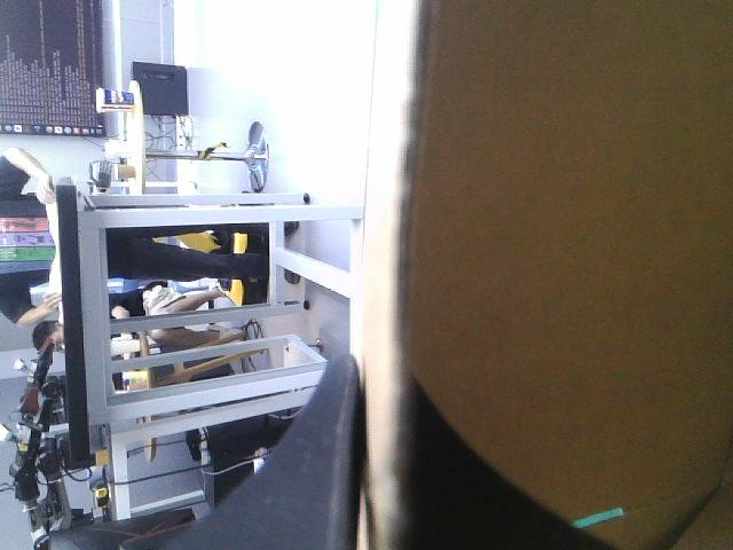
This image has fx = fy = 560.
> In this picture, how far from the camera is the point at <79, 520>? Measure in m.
Somewhere near 2.21 m.
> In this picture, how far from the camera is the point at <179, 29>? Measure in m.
Somewhere near 5.38 m.
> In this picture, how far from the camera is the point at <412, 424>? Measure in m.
Somewhere near 0.09 m.
